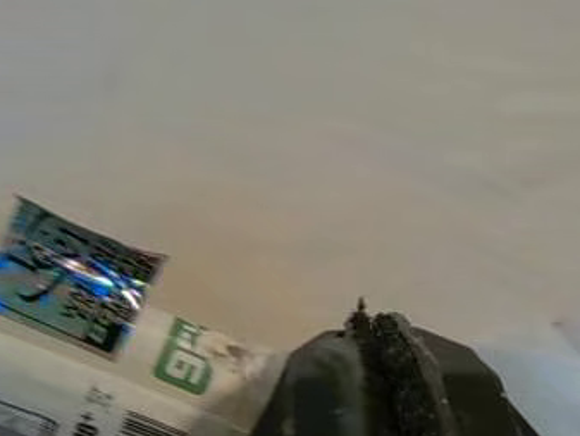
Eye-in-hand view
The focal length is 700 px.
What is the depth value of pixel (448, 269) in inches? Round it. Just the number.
7

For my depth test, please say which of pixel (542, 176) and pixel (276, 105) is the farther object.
pixel (542, 176)

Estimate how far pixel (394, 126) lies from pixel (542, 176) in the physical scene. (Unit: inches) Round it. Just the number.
2

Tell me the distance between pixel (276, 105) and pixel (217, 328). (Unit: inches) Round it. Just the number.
3

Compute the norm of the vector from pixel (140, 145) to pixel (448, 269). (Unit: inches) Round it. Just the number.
3

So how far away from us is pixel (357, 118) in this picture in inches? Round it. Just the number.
8

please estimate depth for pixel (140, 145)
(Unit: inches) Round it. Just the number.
6

